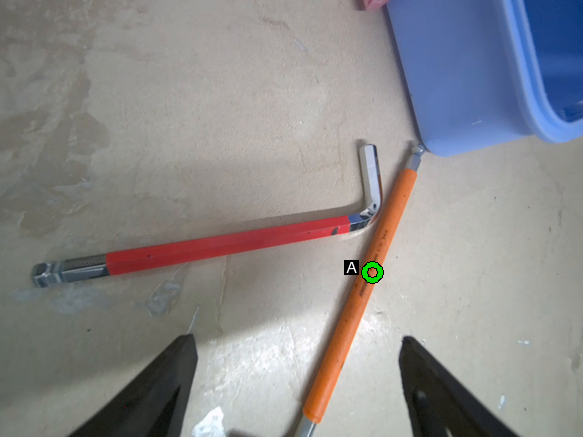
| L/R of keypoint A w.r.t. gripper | Right. |
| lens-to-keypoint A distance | 0.153 meters. |
